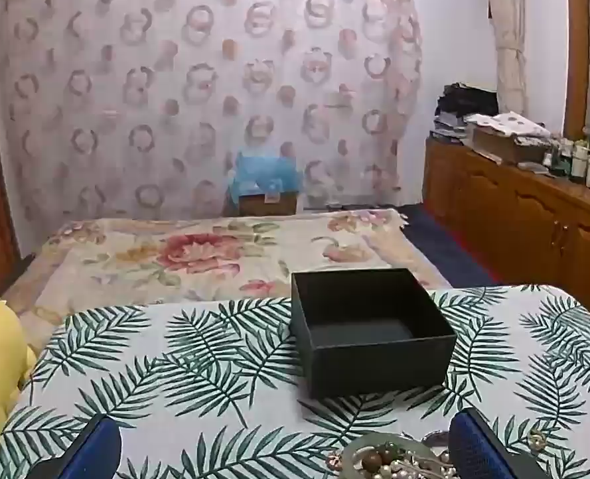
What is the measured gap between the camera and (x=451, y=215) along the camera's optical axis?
7.121ft

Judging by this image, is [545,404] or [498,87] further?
[498,87]

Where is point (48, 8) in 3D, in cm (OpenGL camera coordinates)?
(-126.8, 128.5, -162.1)

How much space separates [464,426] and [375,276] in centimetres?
33.4

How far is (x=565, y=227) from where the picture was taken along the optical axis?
4.417 ft

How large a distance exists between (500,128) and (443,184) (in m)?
0.602

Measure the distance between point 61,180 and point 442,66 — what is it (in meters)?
2.265

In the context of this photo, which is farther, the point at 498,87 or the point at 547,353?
the point at 498,87

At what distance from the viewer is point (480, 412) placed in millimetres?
306

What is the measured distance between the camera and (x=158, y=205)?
2159 millimetres

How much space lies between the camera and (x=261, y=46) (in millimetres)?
2000

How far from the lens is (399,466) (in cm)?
23.6

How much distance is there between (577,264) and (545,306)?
1.095m

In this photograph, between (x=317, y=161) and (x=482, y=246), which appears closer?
(x=482, y=246)

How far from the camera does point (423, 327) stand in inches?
15.13

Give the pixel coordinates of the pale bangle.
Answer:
(369, 463)

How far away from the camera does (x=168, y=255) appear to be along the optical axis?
125.7cm

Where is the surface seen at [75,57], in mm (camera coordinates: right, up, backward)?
(-1120, 997, -1765)

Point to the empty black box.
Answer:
(373,340)
